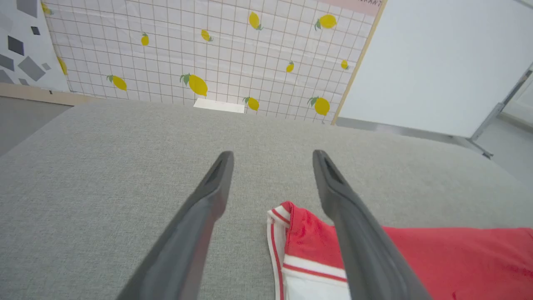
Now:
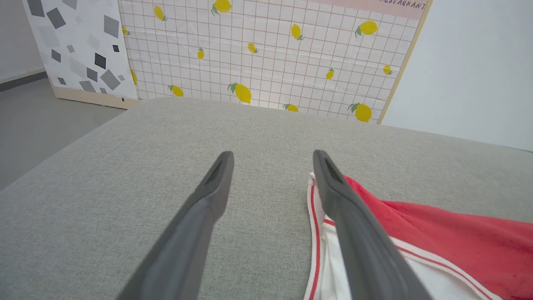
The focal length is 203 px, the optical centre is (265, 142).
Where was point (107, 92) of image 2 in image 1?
[29, 84]
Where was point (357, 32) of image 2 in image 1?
[317, 25]
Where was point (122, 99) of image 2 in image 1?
[50, 92]
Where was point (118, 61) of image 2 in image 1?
[40, 46]
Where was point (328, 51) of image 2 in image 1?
[288, 43]
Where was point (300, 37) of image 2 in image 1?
[259, 27]
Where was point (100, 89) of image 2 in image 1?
[20, 80]
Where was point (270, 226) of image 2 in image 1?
[234, 276]
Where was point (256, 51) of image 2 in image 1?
[211, 39]
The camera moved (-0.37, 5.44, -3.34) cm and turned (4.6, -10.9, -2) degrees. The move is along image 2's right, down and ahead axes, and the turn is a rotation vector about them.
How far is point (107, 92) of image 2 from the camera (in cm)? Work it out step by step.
Match in image 1: (29, 84)
Lens distortion: too large to triangulate
Depth by eye ~ 109.7 cm
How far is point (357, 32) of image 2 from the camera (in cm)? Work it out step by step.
Match in image 1: (317, 25)
Lens distortion: small
Corrected for the turn = (317, 25) rotated by (-4.6, 10.9, 2) degrees = (362, 41)
Disparity in y = 41 - 32 = 9 px, too small to triangulate
Depth by eye ~ 80.2 cm
